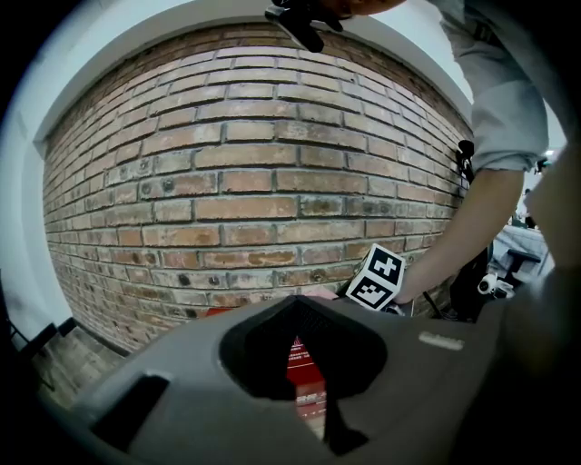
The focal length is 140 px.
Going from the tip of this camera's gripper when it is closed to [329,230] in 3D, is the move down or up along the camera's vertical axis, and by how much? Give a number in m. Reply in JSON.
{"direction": "up", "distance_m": 0.055}

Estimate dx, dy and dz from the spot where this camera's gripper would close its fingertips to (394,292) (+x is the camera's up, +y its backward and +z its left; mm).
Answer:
(-36, -51, -139)

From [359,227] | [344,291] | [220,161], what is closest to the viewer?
[220,161]

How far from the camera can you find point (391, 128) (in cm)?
31.1

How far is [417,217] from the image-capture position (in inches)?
15.01

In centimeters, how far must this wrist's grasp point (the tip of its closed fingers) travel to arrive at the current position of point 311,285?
26.7

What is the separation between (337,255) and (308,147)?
0.918 feet

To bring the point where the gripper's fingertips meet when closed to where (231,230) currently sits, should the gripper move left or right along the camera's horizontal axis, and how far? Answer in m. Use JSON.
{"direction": "left", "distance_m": 0.148}

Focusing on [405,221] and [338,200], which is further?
[405,221]

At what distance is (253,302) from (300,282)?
0.140 meters

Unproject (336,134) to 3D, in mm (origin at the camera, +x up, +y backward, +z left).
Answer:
(241, -293, -110)

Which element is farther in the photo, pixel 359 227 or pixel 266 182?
pixel 359 227

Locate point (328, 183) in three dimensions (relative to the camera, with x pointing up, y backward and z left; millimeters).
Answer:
(113, -313, -86)

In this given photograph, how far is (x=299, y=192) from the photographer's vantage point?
0.306m

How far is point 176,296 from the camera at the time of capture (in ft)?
0.983

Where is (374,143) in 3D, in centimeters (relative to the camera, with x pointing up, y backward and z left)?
(24.4, -31.2, -23.0)

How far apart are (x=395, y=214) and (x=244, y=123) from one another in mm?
481

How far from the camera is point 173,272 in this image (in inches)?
11.35

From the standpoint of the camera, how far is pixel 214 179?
10.65 inches

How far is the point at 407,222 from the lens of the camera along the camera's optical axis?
0.376m

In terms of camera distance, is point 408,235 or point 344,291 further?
point 408,235

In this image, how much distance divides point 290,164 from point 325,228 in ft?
0.562

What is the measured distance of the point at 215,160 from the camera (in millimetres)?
263

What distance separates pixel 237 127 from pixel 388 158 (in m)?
0.412

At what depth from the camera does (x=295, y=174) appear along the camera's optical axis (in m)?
0.297

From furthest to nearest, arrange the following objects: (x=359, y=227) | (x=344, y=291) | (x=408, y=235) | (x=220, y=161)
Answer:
(x=408, y=235), (x=359, y=227), (x=344, y=291), (x=220, y=161)

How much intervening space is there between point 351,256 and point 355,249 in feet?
0.074
